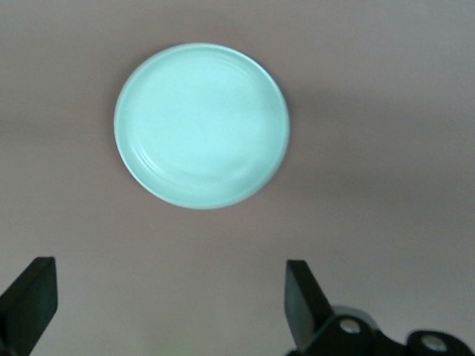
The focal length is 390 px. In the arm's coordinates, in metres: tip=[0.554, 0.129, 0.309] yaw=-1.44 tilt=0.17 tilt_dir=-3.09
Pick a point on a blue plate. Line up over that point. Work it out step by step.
Blue plate: at (203, 119)
Going straight down, the gripper lands at: (191, 102)
Error right in the image ≈ 0.013 m
Error up in the image ≈ -0.021 m
Image right, in the arm's axes = (cos(yaw), sin(yaw)) = (cos(-1.44), sin(-1.44)) = (0.130, -0.991)
Image up, in the arm's axes = (-sin(yaw), cos(yaw)) = (0.991, 0.130)
Move = error right × image right + error up × image up = 0.013 × (0.130, -0.991) + (-0.021) × (0.991, 0.130) = (-0.019, -0.016) m
Goal = tip + move = (0.554, 0.129) + (-0.019, -0.016) = (0.535, 0.113) m
Length of the move = √((-0.019)² + (-0.016)²) = 0.025 m
Already lined up (within 0.02 m)? 0.025 ≥ 0.02, so no
